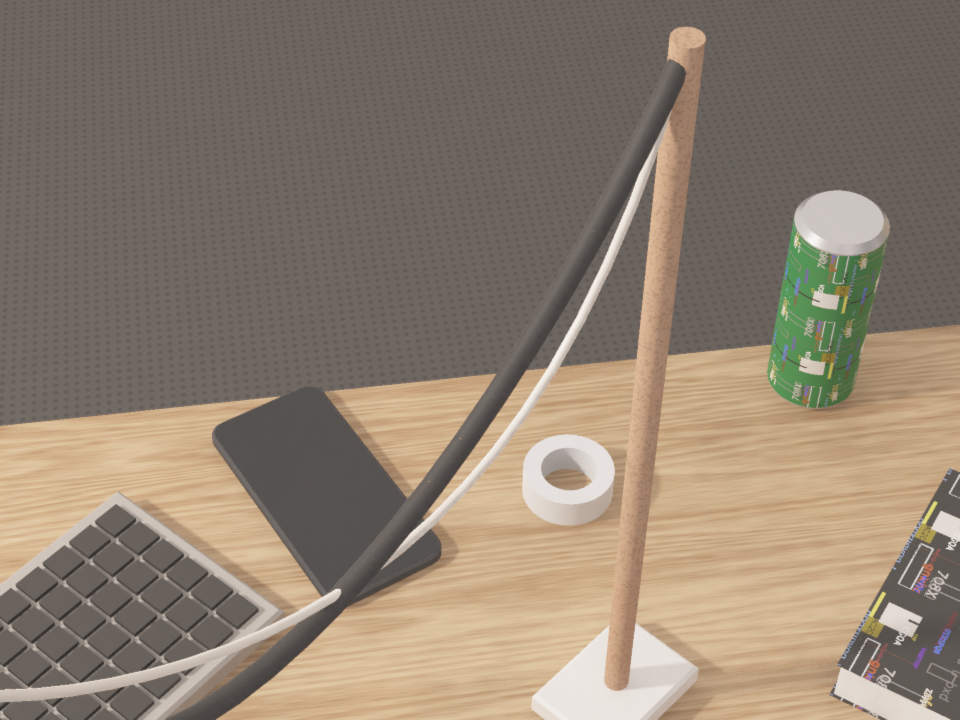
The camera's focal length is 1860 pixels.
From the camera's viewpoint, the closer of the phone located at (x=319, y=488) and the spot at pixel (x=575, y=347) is the phone located at (x=319, y=488).
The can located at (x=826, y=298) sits 1046 millimetres from the camera.
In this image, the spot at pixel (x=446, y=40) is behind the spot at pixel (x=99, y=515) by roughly 1440 millimetres.
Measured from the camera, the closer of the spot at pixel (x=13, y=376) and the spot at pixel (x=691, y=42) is the spot at pixel (x=691, y=42).
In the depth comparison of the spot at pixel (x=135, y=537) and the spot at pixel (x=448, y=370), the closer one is the spot at pixel (x=135, y=537).
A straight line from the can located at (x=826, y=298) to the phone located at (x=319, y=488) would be 307 millimetres long.
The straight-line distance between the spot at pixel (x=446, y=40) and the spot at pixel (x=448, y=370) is 605 millimetres.
